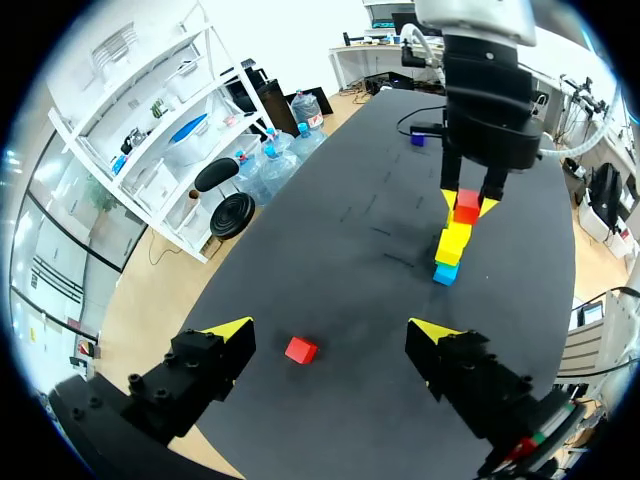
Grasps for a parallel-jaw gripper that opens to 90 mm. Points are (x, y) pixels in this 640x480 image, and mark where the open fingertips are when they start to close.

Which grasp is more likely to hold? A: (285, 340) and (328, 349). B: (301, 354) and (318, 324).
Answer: A

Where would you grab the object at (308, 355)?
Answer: [[283, 346], [322, 363]]

